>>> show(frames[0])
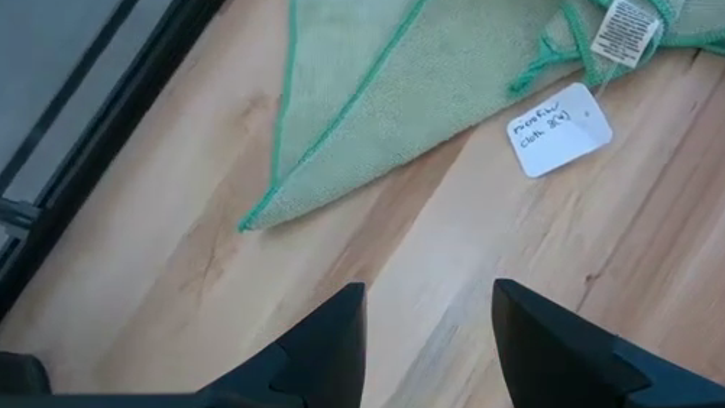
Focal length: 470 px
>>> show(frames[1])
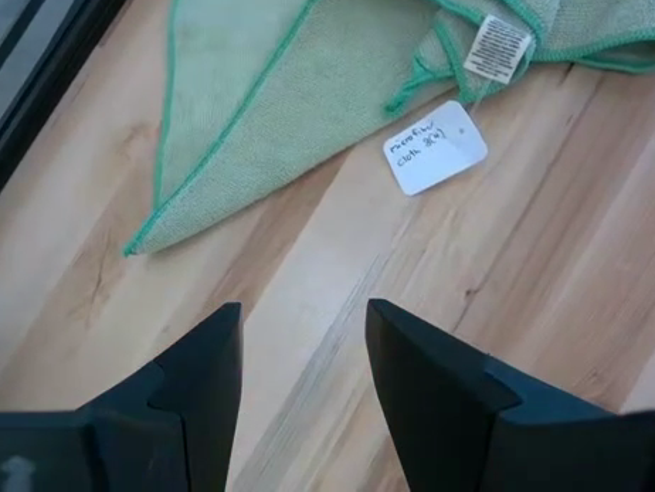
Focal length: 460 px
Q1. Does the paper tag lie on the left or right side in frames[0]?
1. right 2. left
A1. 1.

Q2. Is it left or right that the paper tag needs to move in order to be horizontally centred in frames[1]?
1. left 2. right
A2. 1.

